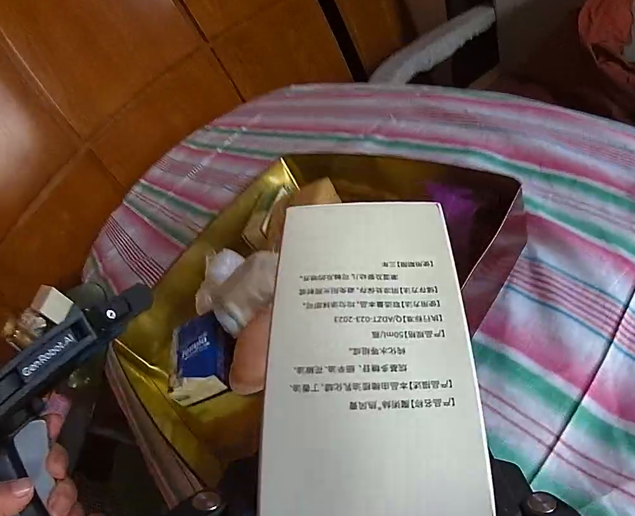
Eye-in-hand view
direct distance the point at x=249, y=373–the gold tin at x=503, y=236 (cm): 19
camera-to-silver box at x=375, y=375 distance (cm): 9
the point at x=495, y=99 distance to camera (cm): 41
distance from camera to the point at x=249, y=373 (cm): 25
the point at x=379, y=61 farther than the gold tin at x=503, y=236 by (cm): 97
